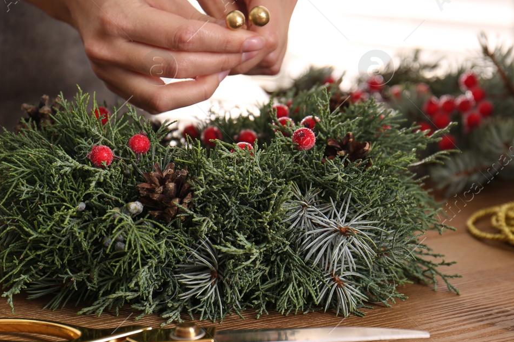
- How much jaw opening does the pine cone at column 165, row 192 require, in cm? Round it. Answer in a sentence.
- A grasp on the pine cone at column 165, row 192 requires a jaw opening of about 3 cm.
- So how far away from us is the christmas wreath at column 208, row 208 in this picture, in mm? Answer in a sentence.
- From the lens, the christmas wreath at column 208, row 208 is about 563 mm away.
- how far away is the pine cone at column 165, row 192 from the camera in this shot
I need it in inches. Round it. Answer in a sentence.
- The range from the camera to the pine cone at column 165, row 192 is 22 in.
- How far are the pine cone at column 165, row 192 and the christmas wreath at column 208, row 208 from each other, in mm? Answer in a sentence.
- The distance separating the pine cone at column 165, row 192 and the christmas wreath at column 208, row 208 is roughly 23 mm.
